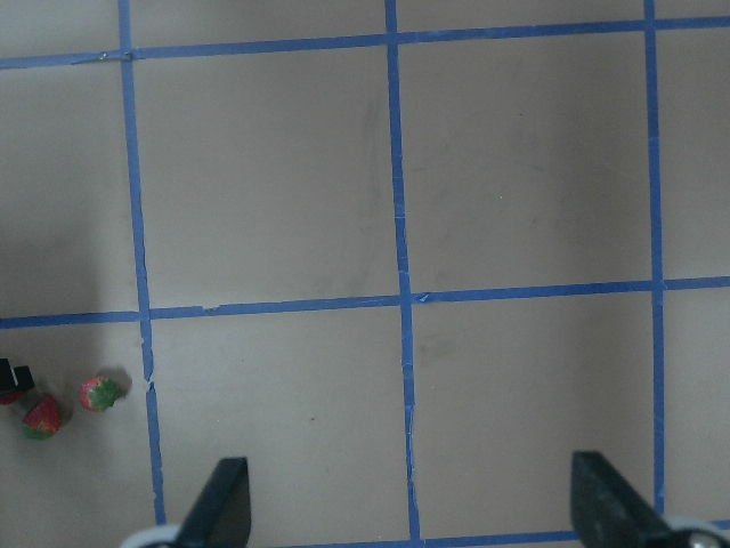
how much further does the gripper need to advance to be level with the strawberry at pixel [99, 393]
[1] 34.8 in [2] 20.2 in [3] 6.8 in [4] 11.8 in
-> [4] 11.8 in
Do you need to move left to be aligned with the strawberry at pixel [99, 393]?
[1] No [2] Yes
-> [2] Yes
